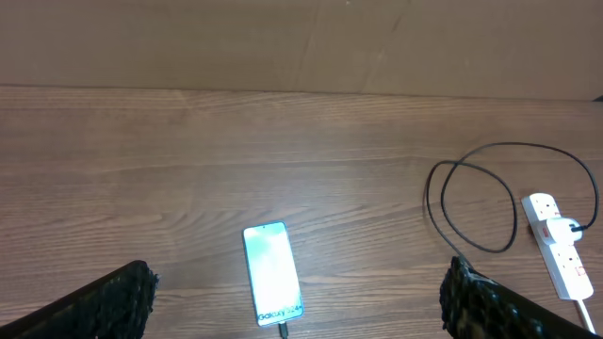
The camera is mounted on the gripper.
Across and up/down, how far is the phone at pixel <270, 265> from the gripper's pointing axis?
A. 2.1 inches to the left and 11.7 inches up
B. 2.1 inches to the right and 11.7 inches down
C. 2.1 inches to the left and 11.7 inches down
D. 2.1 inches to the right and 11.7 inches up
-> C
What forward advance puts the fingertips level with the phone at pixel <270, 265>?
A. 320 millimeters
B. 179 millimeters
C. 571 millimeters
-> A
